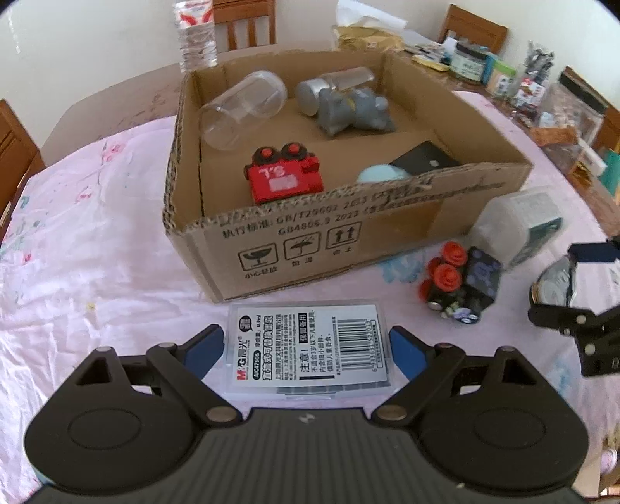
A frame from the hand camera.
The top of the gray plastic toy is 5.6 cm above the table.
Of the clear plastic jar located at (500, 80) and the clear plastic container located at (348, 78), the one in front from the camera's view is the clear plastic container.
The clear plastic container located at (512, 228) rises 6.4 cm from the table.
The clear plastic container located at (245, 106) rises 6.4 cm from the table.
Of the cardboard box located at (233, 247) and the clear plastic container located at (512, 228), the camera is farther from the clear plastic container.
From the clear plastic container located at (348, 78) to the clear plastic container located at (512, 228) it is 22.6 cm.
